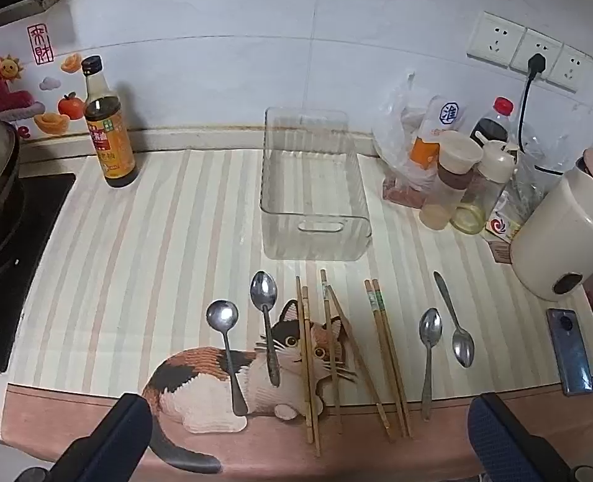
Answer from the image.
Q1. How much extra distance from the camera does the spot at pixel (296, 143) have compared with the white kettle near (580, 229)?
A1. 0.263 m

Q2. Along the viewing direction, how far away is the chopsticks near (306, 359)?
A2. 0.473 m

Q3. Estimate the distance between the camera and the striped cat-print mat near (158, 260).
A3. 0.550 m

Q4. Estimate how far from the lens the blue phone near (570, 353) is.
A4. 0.494 m

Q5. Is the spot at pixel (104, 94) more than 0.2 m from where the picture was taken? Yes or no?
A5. yes

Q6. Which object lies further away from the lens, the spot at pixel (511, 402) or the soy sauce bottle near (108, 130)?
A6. the soy sauce bottle near (108, 130)

